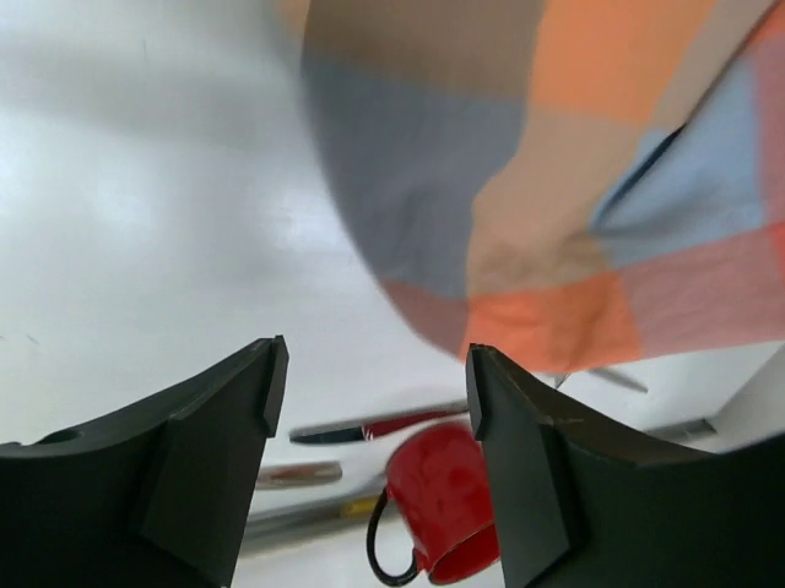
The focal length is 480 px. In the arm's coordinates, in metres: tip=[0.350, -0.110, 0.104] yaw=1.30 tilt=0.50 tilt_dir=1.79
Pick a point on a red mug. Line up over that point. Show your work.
Red mug: pixel (448, 515)
Spot straight below the gripper: (294, 227)
Error right in the picture ≈ 0.066 m
Error up in the picture ≈ -0.211 m
Picture right, in the arm's axes = (cos(yaw), sin(yaw)) = (cos(1.30), sin(1.30)) = (0.267, 0.964)
Picture up, in the arm's axes = (-sin(yaw), cos(yaw)) = (-0.964, 0.267)
Move = error right · picture right + error up · picture up = 0.066 · (0.267, 0.964) + (-0.211) · (-0.964, 0.267) = (0.221, 0.007) m
Target = tip + move = (0.350, -0.110) + (0.221, 0.007) = (0.571, -0.103) m
Length of the move = √(0.221² + 0.007²) = 0.221 m
Lined up before moving (within 0.02 m)? 0.221 ≥ 0.02, so no
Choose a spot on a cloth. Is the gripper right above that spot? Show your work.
Cloth: pixel (540, 184)
Spot straight below the gripper: (294, 227)
Error right in the picture ≈ 0.131 m
Error up in the picture ≈ -0.002 m
Picture right, in the arm's axes = (cos(yaw), sin(yaw)) = (cos(1.30), sin(1.30)) = (0.267, 0.964)
Picture up, in the arm's axes = (-sin(yaw), cos(yaw)) = (-0.964, 0.267)
Move = error right · picture right + error up · picture up = 0.131 · (0.267, 0.964) + (-0.002) · (-0.964, 0.267) = (0.037, 0.126) m
Target = tip + move = (0.350, -0.110) + (0.037, 0.126) = (0.387, 0.016) m
Length of the move = √(0.037² + 0.126²) = 0.131 m
Lined up (within 0.02 m)? 0.131 ≥ 0.02, so no
